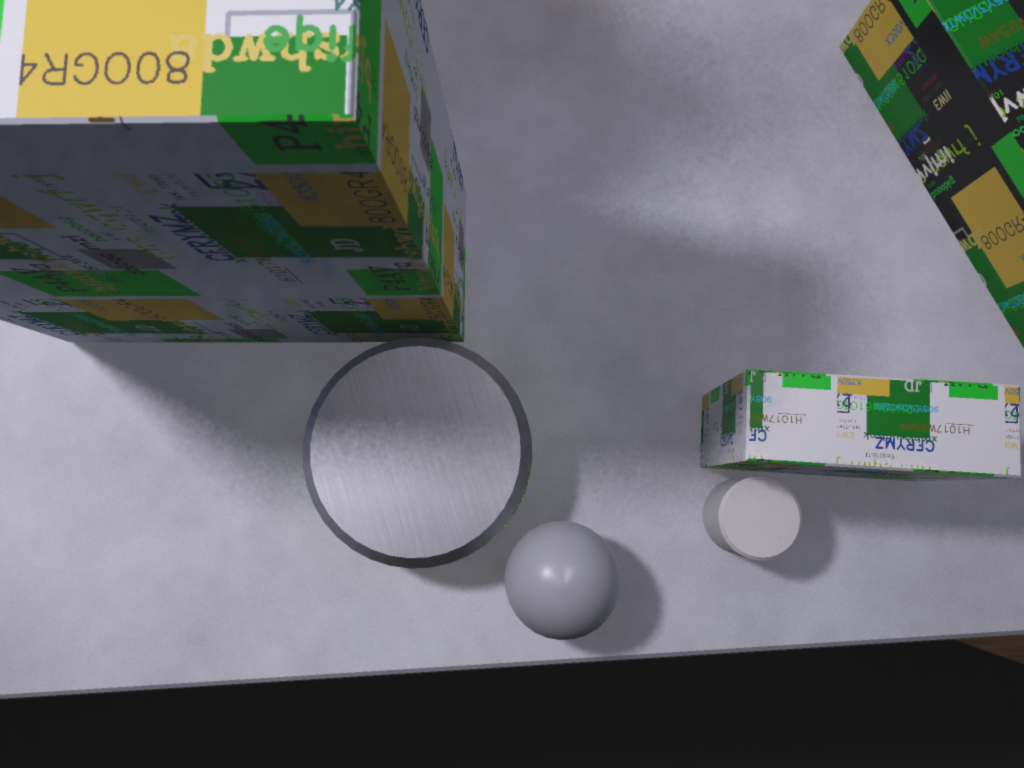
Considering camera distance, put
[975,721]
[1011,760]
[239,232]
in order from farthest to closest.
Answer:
1. [975,721]
2. [1011,760]
3. [239,232]

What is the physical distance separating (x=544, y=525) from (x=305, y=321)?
0.378ft

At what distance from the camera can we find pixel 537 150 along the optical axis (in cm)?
33.9

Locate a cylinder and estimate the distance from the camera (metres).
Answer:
(753, 517), 0.285 metres

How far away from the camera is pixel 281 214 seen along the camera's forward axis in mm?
177

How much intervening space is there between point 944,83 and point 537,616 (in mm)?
244

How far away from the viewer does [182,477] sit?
1.065ft

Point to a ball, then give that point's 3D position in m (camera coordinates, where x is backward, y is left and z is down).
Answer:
(562, 580), at (-0.272, -0.017, 0.068)

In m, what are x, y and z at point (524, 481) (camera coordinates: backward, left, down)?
(-0.288, -0.005, 0.035)

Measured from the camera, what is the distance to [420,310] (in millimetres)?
271

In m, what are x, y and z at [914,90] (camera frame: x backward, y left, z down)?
(-0.308, -0.157, -0.114)

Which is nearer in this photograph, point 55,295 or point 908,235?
point 55,295

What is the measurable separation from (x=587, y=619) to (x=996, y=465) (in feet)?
0.46

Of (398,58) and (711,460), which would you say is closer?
(398,58)

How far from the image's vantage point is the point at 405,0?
18.2 centimetres

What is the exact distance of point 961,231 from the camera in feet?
1.06

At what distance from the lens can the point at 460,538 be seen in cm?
28.3

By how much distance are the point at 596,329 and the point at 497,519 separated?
92 mm

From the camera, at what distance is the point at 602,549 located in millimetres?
283
